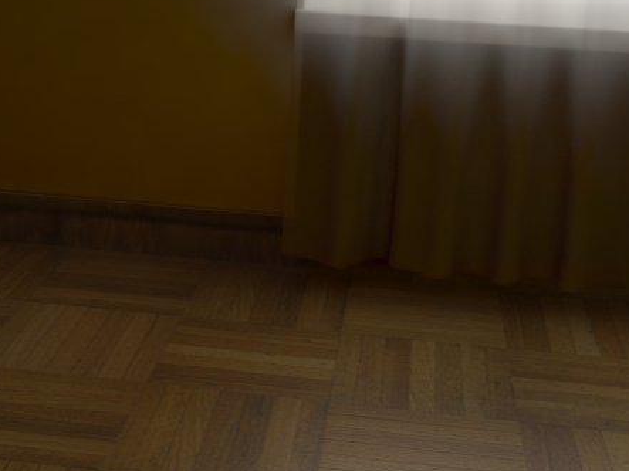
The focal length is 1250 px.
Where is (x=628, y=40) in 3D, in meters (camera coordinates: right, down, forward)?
(0.53, -0.33, 2.11)

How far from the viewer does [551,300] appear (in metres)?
2.28

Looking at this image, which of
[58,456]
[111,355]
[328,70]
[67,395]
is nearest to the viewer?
[58,456]

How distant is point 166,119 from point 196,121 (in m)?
0.06

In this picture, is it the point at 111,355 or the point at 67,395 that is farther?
the point at 111,355

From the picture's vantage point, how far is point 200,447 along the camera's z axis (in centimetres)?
167

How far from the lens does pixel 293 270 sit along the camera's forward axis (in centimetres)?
234

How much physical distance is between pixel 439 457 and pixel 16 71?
1098mm

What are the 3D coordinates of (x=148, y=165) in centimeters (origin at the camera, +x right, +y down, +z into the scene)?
(-31, -13, 233)

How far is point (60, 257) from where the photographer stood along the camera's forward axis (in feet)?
7.63

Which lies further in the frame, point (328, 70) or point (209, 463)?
point (328, 70)

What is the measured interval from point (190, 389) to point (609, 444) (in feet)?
1.87

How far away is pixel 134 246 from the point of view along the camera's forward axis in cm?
237

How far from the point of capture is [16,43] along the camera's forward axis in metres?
2.28

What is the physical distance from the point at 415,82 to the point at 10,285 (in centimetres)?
77

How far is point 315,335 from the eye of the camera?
205 centimetres

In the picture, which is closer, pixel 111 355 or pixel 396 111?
pixel 111 355

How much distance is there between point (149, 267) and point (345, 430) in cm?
68

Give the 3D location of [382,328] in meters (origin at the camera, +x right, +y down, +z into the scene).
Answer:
(0.11, 0.15, 2.10)

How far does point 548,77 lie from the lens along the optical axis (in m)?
2.14

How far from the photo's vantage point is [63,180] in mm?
2351

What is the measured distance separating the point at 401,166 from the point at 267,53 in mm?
315

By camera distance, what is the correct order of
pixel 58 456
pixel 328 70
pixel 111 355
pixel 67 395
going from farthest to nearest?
pixel 328 70
pixel 111 355
pixel 67 395
pixel 58 456
